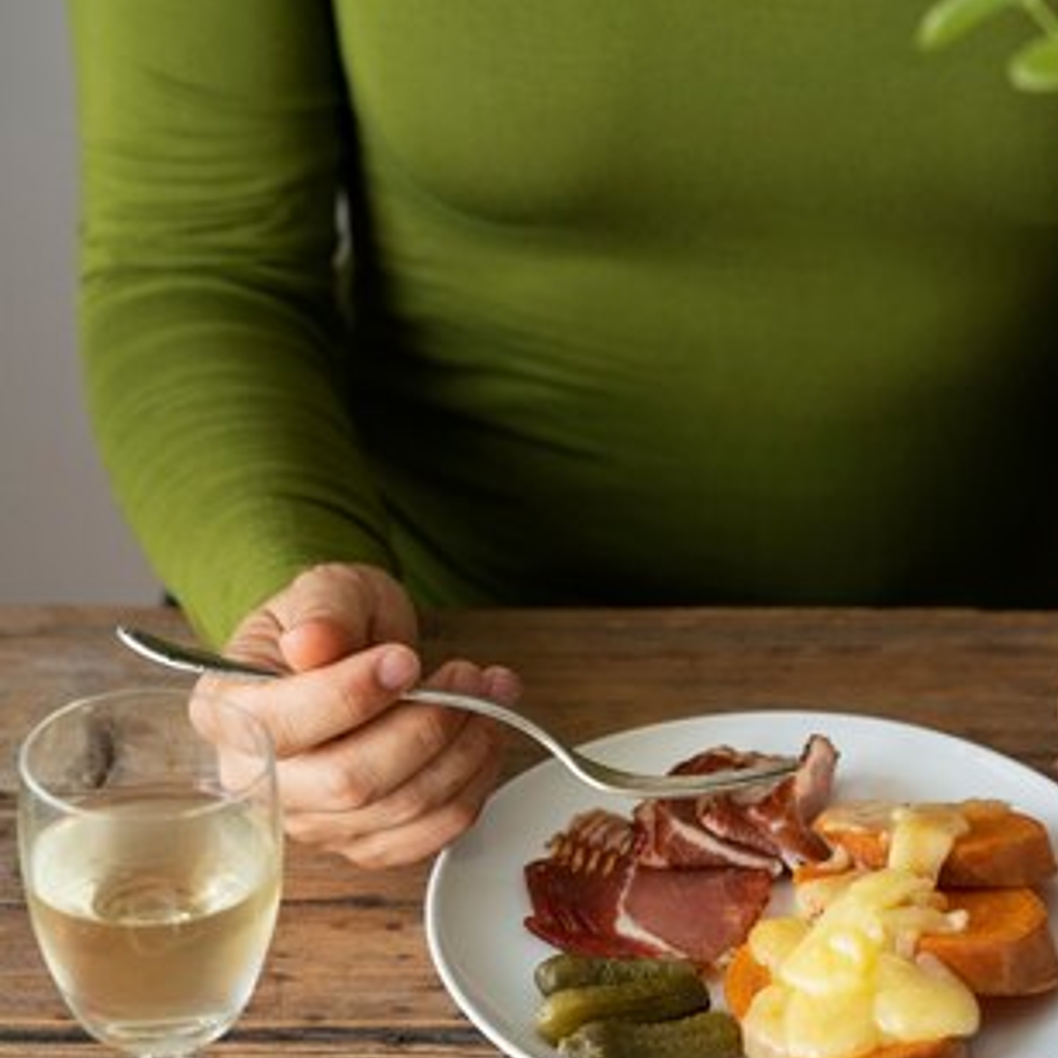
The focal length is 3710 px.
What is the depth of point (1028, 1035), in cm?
114.7
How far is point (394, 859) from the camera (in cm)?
123.8
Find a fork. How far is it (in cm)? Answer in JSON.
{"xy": [494, 711], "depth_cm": 123.7}
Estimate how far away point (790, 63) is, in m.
1.427
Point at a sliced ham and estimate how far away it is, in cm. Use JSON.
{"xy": [680, 863], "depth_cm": 120.3}
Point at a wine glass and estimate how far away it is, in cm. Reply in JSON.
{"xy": [160, 977], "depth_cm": 104.3}
